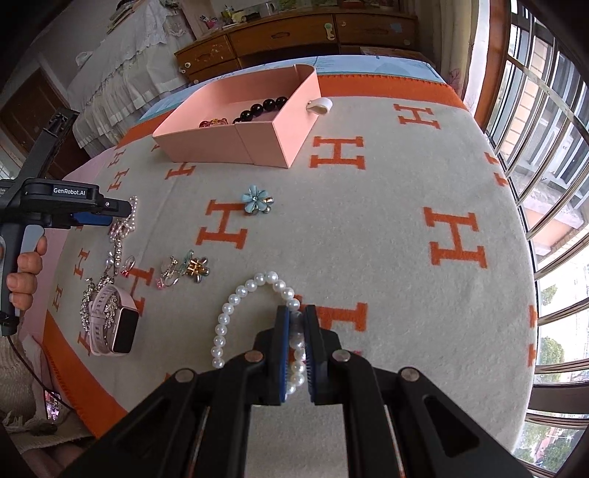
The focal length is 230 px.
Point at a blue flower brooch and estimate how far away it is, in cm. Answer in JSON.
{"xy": [258, 200], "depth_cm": 15.8}
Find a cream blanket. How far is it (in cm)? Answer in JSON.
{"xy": [368, 228], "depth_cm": 14.3}
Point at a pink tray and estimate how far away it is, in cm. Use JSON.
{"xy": [258, 143], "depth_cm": 16.3}
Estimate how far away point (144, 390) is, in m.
0.13
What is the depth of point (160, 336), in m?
0.14
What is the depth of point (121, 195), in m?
0.24
